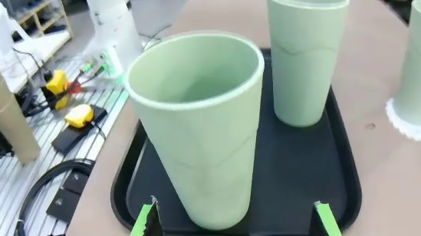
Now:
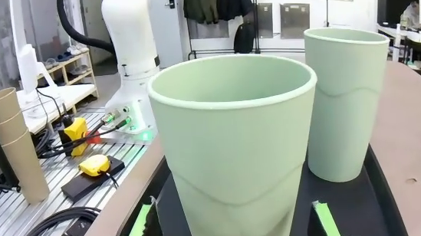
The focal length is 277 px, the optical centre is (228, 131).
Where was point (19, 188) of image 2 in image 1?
[13, 153]
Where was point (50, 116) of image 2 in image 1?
[30, 72]
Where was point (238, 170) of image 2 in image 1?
[202, 147]
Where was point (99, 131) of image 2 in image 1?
[79, 81]
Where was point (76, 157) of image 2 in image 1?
[60, 110]
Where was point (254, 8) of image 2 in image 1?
out of view
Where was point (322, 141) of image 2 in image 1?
[285, 91]
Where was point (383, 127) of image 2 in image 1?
[349, 69]
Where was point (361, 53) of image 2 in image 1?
[319, 18]
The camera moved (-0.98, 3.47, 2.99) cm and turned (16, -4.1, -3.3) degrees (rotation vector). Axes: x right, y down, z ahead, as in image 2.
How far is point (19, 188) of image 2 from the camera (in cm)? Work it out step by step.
Match in image 1: (13, 153)
Lens distortion: too large to triangulate
Depth by eye ≈ 43.1 cm
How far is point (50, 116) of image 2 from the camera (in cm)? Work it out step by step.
Match in image 1: (30, 72)
Lens distortion: too large to triangulate
Depth by eye ≈ 76.7 cm
